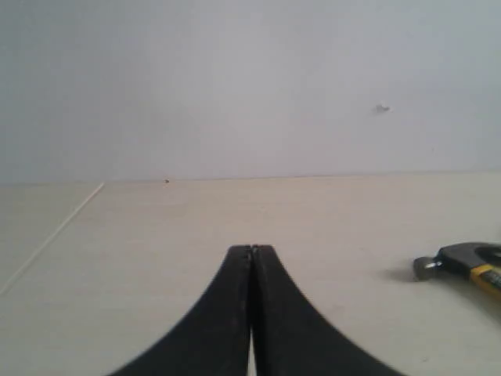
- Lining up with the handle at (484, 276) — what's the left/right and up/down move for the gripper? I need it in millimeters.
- 238 mm right, 169 mm down
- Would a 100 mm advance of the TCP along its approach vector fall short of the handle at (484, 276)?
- yes
